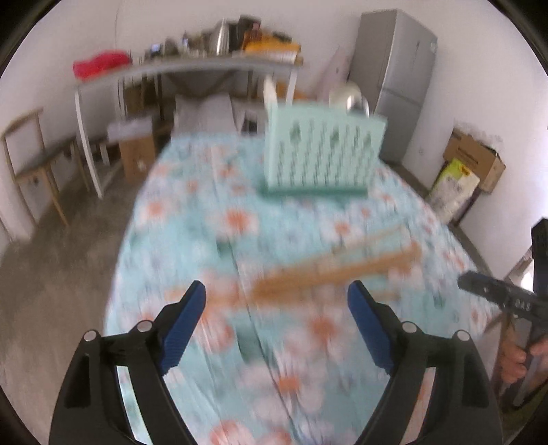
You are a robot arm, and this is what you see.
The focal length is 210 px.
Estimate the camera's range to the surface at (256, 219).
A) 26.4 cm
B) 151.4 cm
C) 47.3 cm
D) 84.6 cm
A

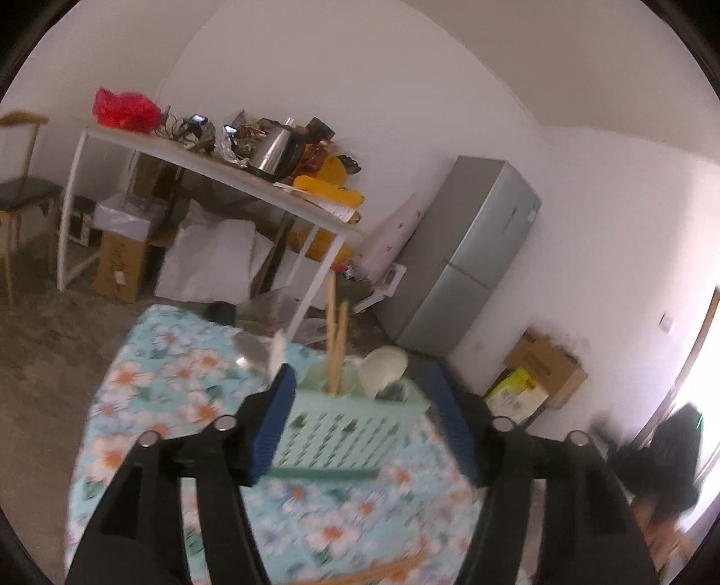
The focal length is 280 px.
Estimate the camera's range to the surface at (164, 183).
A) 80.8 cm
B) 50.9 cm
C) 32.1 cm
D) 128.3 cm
D

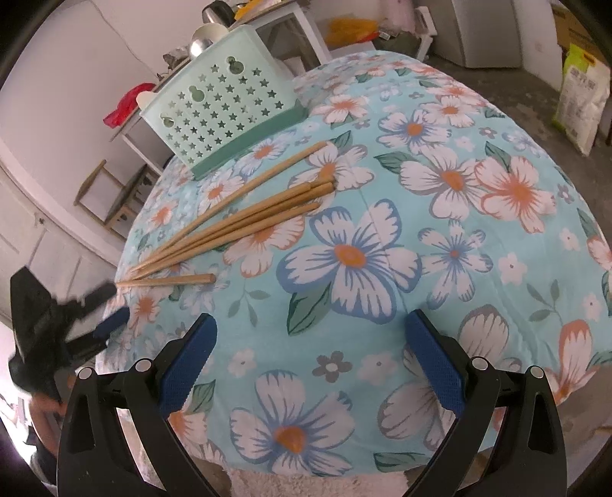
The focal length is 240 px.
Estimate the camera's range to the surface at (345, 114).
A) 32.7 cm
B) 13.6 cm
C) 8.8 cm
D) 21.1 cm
D

